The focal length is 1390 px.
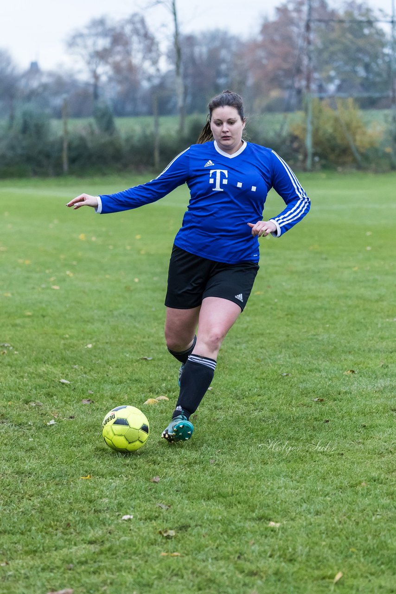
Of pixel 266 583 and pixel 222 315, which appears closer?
pixel 266 583

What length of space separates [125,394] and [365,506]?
4.45 m

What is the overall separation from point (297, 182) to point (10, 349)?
5239 millimetres

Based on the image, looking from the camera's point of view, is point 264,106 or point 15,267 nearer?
point 15,267

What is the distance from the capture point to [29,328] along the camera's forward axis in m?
16.3

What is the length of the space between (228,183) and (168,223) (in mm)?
28873

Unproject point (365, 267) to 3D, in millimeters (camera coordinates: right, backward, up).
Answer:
(2911, -24125, 513)

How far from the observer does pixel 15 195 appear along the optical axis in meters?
57.2

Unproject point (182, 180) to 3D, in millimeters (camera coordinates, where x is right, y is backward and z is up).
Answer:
(-112, -10008, 842)

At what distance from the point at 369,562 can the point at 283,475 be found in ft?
6.41

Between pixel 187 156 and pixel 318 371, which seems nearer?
pixel 187 156

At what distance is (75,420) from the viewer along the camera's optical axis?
33.4 ft

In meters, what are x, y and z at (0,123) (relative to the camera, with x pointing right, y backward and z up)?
(-11.06, -77.50, 9.71)

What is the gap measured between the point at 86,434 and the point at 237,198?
1940mm

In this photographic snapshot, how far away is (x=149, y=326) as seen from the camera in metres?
16.7

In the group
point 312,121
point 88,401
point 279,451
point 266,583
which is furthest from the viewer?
point 312,121

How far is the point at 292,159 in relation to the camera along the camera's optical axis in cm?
7712

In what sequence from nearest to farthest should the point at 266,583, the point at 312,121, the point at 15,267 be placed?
the point at 266,583 < the point at 15,267 < the point at 312,121

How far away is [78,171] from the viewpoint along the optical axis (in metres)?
74.6

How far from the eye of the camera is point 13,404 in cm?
1091

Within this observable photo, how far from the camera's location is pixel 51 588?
581cm

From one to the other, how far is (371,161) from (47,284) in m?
58.0

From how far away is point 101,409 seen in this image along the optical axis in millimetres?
10734
